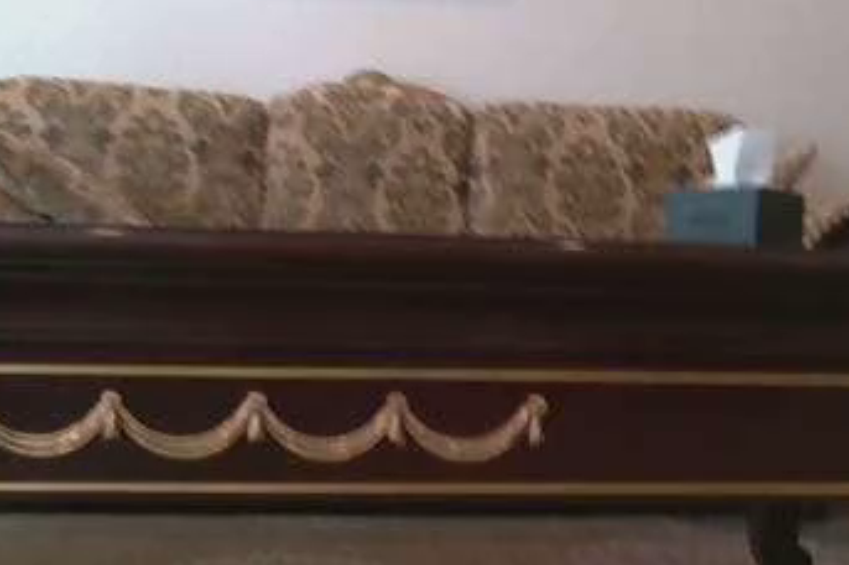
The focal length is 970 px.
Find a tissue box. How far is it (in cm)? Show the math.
Position in the image: (736, 216)
Edge pixels: (665, 210), (804, 222)
Span in pixels = √((804 - 665)² + (222 - 210)²) = 140 px
Physical span ≈ 15.1 cm
Depth = focal length × physical span / span in pixels = 970 × 15.1 / 140 = 104.6 cm
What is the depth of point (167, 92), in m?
2.341
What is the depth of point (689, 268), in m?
0.705
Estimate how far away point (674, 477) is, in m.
0.756
